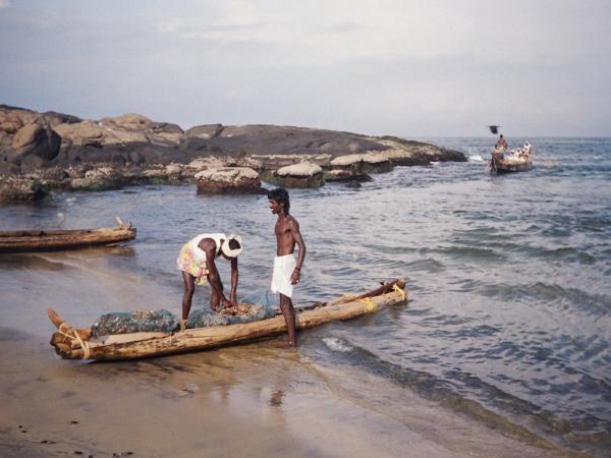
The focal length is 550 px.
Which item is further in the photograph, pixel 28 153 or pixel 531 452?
pixel 28 153

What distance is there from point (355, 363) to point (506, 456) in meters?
2.40

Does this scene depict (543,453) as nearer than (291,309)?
Yes

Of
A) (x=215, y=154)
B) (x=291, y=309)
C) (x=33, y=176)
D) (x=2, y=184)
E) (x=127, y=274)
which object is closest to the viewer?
(x=291, y=309)

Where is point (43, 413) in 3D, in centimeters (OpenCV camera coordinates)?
(-224, 158, 464)

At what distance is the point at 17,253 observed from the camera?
12.6 m

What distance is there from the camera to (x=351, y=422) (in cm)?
497

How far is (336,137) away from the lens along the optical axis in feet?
166

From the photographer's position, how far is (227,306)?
7.13m

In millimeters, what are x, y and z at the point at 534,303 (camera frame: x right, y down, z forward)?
(4037, 1322, 9687)

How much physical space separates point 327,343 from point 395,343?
0.97 m

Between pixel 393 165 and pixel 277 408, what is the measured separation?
144 feet

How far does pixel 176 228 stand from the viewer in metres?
17.9

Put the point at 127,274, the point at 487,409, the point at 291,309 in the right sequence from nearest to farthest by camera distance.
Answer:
1. the point at 487,409
2. the point at 291,309
3. the point at 127,274

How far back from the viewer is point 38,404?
482 centimetres

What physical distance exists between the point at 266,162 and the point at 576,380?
36.8m

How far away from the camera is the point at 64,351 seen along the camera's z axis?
5.61 m

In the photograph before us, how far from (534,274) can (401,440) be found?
27.2 ft

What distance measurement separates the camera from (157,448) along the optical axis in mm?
4167

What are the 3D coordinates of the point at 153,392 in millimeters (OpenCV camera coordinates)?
(-1491, 1599, 5323)

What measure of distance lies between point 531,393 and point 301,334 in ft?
9.85

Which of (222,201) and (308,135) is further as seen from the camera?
(308,135)

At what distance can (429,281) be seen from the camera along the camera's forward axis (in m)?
11.2
